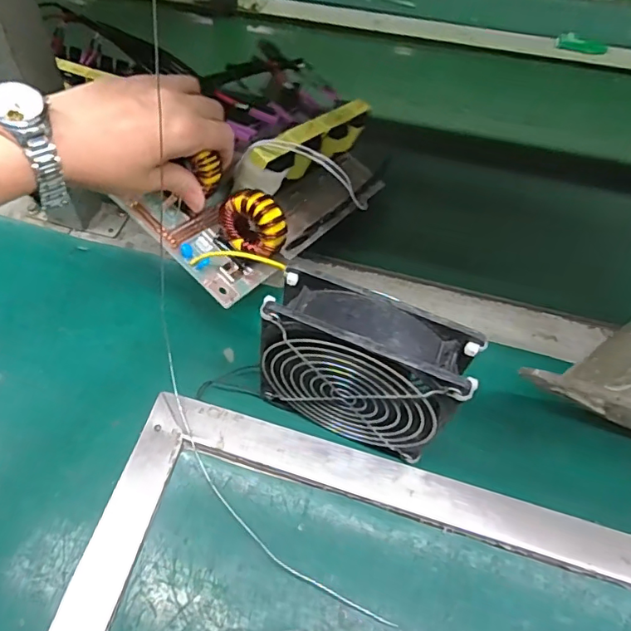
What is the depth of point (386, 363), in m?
0.304
